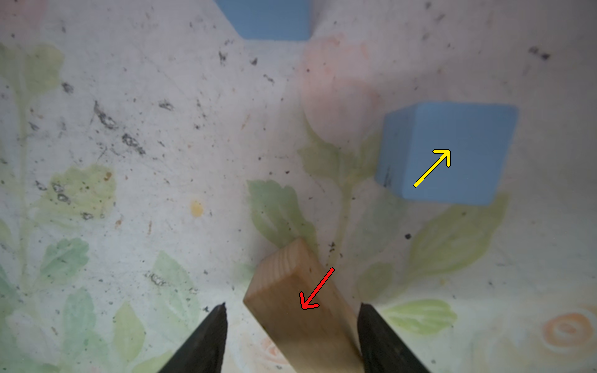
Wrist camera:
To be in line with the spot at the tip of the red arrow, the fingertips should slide 0.005 metres right.
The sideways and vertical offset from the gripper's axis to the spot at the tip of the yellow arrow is 0.052 metres right and 0.069 metres up.
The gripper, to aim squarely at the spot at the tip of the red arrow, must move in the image up.
